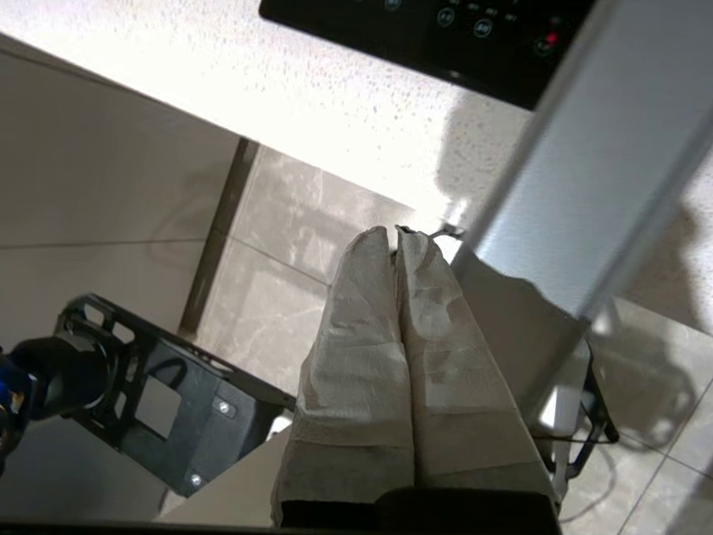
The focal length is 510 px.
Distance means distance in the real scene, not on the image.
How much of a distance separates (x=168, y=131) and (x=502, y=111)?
2.682ft

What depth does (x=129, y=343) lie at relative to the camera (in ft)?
1.794

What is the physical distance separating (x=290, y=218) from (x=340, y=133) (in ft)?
2.864

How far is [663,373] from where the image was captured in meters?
1.035

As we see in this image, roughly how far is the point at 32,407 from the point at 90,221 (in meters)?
0.556

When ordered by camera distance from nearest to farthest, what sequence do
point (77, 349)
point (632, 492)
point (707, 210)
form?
point (707, 210)
point (77, 349)
point (632, 492)

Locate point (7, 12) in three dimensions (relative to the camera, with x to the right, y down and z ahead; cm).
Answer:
(-39.5, -28.8, 55.9)

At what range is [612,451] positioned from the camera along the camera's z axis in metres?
1.094

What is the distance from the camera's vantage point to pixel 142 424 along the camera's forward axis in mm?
544

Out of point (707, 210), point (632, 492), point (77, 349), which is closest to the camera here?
point (707, 210)

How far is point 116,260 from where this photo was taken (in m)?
1.037

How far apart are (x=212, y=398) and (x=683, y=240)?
42.7 centimetres

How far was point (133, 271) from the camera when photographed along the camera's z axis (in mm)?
1094

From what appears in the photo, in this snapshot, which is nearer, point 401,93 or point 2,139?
point 401,93

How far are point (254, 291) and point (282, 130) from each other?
95.3 centimetres

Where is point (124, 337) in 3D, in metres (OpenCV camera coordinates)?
(-0.261, 0.078, 0.559)

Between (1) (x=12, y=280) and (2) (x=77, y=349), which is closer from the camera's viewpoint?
(2) (x=77, y=349)

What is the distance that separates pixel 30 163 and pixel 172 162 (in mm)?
307

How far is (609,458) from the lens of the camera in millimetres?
1099

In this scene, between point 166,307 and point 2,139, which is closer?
point 2,139

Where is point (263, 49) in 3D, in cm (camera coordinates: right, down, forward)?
(-8.2, -18.9, 44.0)

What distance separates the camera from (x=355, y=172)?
1.375 ft

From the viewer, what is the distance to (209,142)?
3.720ft
